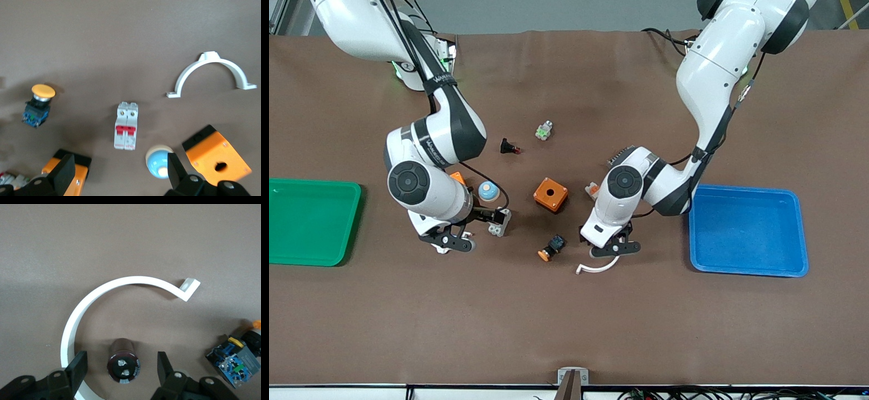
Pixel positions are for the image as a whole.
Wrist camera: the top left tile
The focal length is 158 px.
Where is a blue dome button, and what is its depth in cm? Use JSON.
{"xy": [159, 165], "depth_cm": 30.1}
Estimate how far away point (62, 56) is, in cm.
29.0
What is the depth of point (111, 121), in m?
0.322
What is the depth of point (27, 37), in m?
0.283
